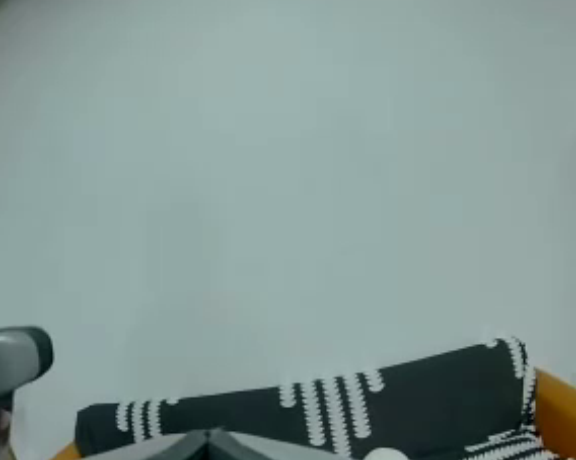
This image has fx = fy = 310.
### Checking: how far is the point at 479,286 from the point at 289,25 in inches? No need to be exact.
42 in

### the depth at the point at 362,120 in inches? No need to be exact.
40 in

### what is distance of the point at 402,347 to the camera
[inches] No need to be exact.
37 in

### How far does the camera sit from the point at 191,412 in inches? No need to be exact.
33 in

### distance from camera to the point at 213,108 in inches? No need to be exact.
39 in

